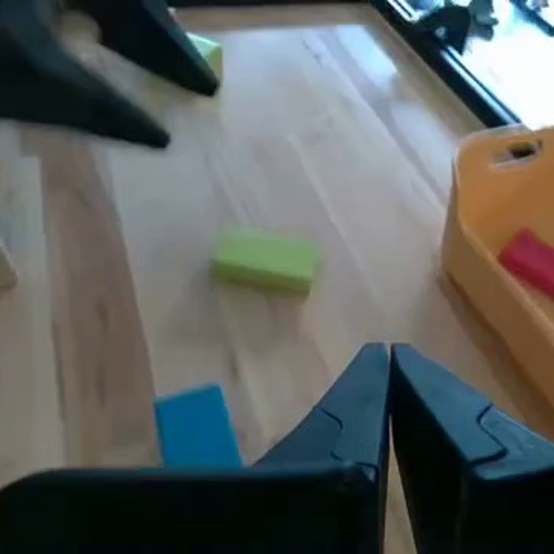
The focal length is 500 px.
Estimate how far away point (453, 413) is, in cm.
7.3
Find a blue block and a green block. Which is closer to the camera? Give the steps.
Blue block: at (199, 443), depth ≈ 21.1 cm
Green block: at (270, 260), depth ≈ 30.1 cm
Compare the depths: 21.1 < 30.1
Closer: blue block
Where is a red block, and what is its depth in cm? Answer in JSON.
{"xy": [530, 259], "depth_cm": 32.5}
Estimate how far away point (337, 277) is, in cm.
32.1
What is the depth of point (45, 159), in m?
0.346
